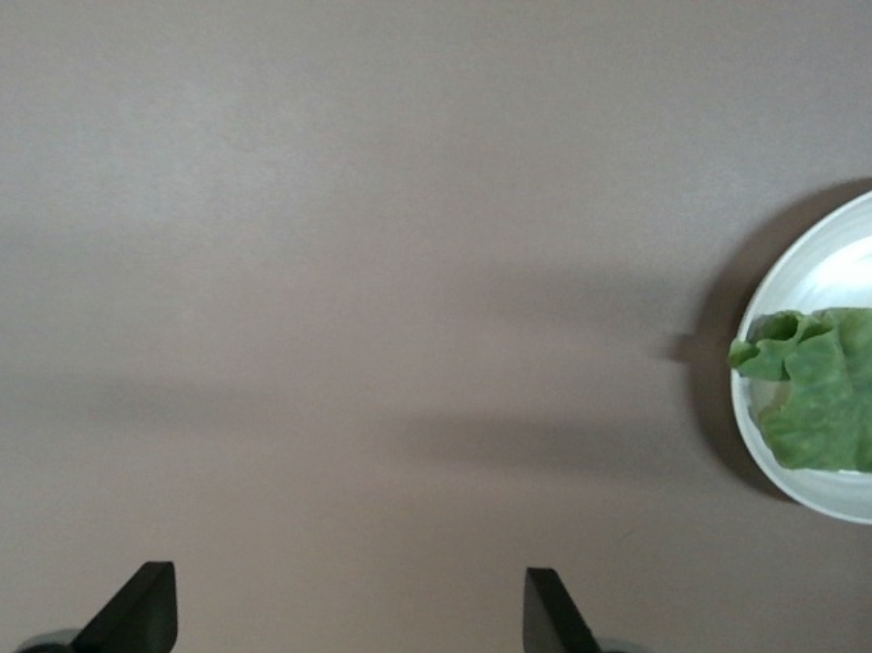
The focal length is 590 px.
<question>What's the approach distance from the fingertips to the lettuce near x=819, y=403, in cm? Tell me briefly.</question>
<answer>About 17.3 centimeters, forward only.</answer>
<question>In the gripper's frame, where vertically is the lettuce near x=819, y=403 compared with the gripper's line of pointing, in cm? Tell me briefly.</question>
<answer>Estimate: 3.0 centimeters up.</answer>
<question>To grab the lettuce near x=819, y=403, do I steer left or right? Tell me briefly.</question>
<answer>Right!</answer>
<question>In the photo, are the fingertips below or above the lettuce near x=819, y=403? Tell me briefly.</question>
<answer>The fingertips appear below the lettuce near x=819, y=403 in the photo.</answer>
